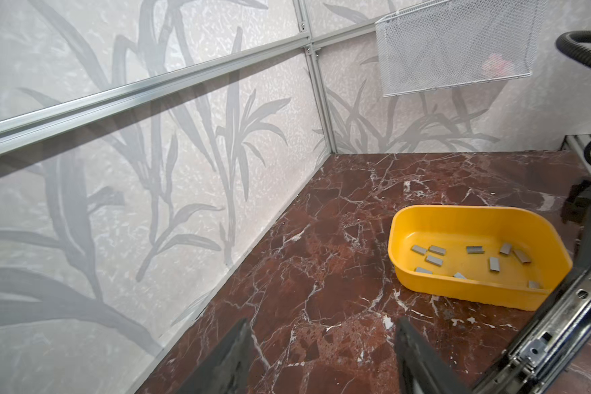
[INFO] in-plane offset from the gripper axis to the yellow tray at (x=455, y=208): 26 centimetres to the right, 12 centimetres down.
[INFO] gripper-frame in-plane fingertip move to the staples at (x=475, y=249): 29 centimetres to the right, 18 centimetres down.
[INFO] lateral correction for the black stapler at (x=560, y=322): Right.
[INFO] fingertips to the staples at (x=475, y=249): 44 centimetres.
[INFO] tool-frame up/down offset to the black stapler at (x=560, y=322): 9 centimetres down.
